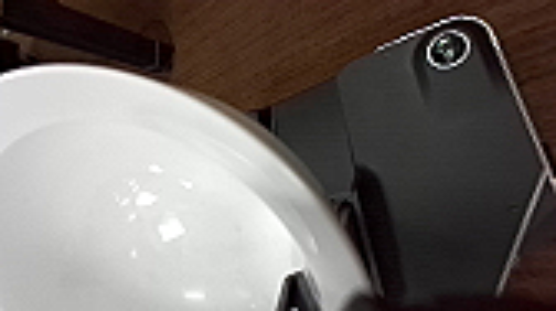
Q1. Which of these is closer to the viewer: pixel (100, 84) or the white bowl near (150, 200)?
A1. Pixel (100, 84) is the nearer one.

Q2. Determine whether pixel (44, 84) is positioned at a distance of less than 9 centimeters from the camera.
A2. No

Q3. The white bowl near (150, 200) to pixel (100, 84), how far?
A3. 6.5 centimeters

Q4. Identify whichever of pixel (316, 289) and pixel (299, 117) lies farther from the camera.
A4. It would be pixel (299, 117).

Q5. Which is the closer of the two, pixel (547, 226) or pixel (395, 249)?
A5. The nearer one is pixel (547, 226).

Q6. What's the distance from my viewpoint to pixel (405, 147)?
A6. It's 44.4 centimeters away.

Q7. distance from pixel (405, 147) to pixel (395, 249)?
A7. Just about 14.9 centimeters.

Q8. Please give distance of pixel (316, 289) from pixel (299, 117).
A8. Estimated: 54.3 centimeters.

